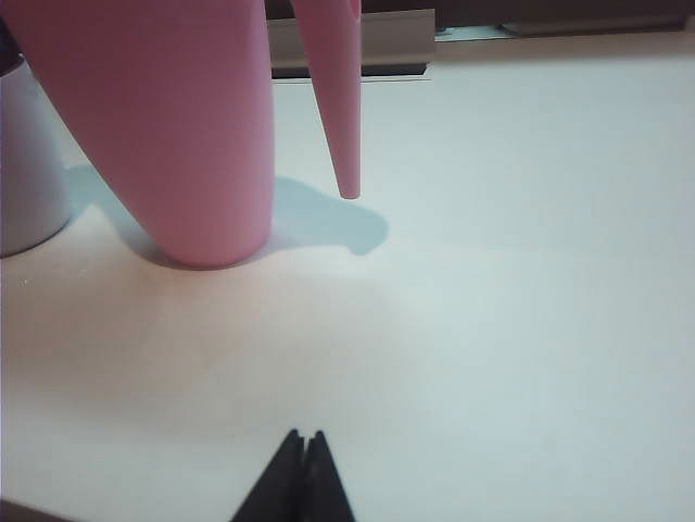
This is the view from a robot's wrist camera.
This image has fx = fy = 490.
Does reaching the can at [164, 121] mean moving the hand left or right?
=> Left
How far is the can at [164, 121] from the tool's pointing line, up or down, in the wrist camera image? Roughly is fine.
=> Up: 10 millimeters
Would the can at [164, 121] remain out ahead of the end effector after it moves 290 millimeters forward?
=> No
